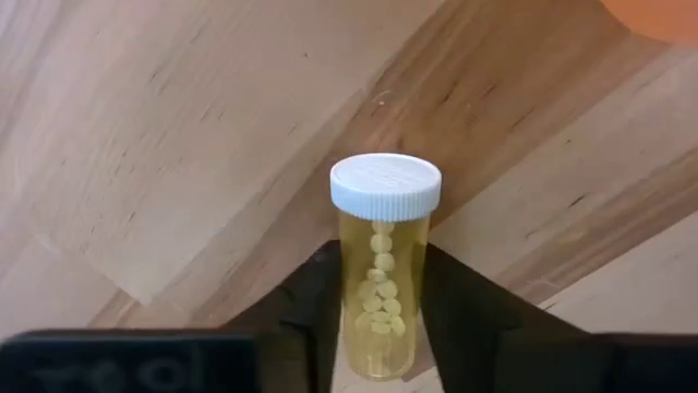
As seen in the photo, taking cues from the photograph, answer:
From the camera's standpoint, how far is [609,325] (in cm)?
12.2

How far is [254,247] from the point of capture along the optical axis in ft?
0.39

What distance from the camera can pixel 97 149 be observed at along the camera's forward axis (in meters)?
0.11

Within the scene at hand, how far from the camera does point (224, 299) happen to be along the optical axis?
13.0 cm

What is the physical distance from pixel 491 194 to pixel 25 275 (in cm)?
17.0

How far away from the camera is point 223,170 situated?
0.11 meters

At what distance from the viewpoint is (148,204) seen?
115 millimetres

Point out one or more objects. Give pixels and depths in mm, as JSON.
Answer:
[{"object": "amber bottle", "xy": [381, 268], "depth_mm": 92}]

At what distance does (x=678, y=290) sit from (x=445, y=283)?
92 mm

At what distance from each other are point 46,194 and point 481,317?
0.14 m

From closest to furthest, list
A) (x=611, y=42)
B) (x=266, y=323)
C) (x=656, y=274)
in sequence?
1. (x=266, y=323)
2. (x=611, y=42)
3. (x=656, y=274)

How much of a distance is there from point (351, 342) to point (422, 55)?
0.08 m

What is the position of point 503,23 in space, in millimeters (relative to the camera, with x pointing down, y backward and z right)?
(-43, -86, 37)

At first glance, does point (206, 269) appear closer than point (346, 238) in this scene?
No

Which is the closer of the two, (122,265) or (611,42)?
(611,42)

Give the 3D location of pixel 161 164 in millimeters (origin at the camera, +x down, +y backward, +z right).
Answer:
(-11, -109, -59)

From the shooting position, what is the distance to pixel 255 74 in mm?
95

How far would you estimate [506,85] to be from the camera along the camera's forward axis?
92mm
